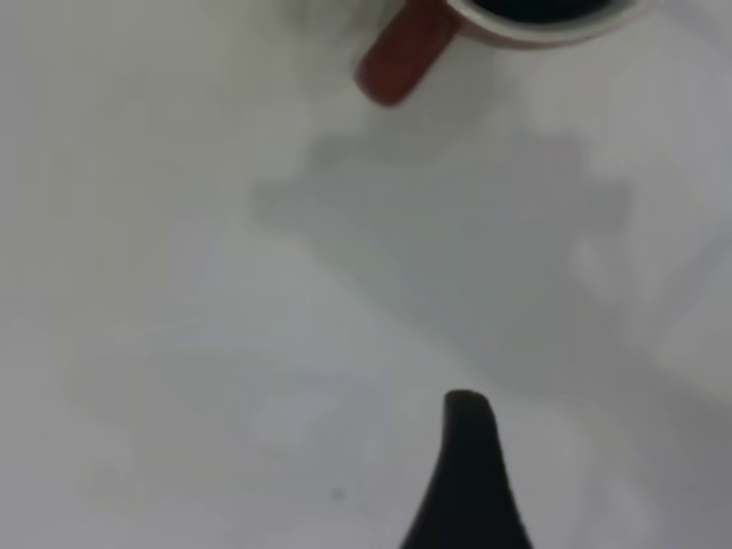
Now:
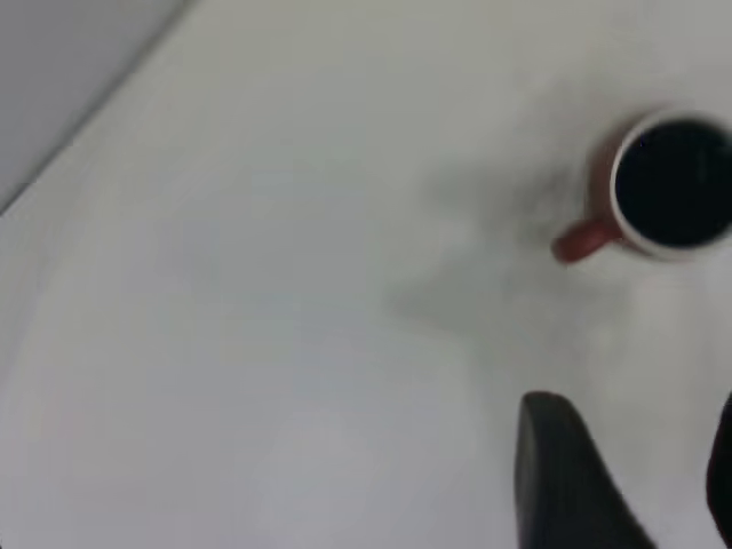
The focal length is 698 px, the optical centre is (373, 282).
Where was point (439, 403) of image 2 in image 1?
[503, 168]
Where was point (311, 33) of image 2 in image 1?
out of view
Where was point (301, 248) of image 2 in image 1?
out of view
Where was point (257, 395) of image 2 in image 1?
[196, 258]
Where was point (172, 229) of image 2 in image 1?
out of view
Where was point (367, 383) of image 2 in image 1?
[371, 178]
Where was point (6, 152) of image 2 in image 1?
out of view
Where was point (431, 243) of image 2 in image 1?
out of view
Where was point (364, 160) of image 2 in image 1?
out of view
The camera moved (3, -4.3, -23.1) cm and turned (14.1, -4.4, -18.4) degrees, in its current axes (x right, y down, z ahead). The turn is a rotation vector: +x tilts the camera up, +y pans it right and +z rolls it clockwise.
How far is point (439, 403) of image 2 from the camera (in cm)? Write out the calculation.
Same point in image 1: (503, 168)
Lens distortion: small
Without the rotation = (503, 168) rotated by (-14.1, 4.4, 18.4) degrees = (561, 394)
Parallax in x = 561 - 439 = 122 px
Pixels from centre = 561 - 373 = 188 px
Depth = (focal length * move right - pixels from centre * move ahead) / parallax = (698 * 3 - 188 * (-23.1)) / 122 = (2094 - (-4342.8)) / 122 = 6436.8 / 122 = 52.8 cm
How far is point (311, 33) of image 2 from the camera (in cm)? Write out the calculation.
Same point in image 1: out of view, so can't triangulate
Depth by eye ≈ 51.1 cm
